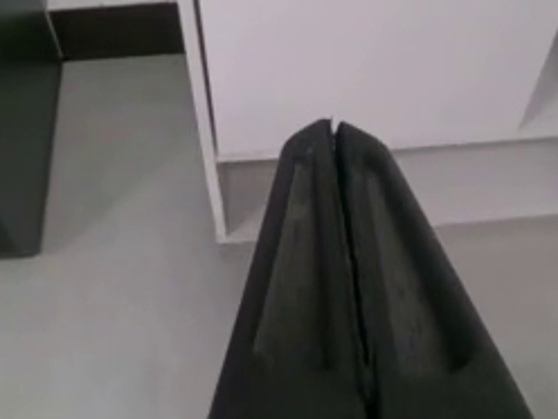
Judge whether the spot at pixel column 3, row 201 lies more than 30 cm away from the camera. yep
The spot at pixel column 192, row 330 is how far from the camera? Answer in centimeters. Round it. About 65 cm.
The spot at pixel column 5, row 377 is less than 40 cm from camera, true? nope
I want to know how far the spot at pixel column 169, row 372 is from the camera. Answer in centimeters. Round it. Roughly 63 cm from the viewpoint.
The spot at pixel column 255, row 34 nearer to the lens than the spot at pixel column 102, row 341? yep
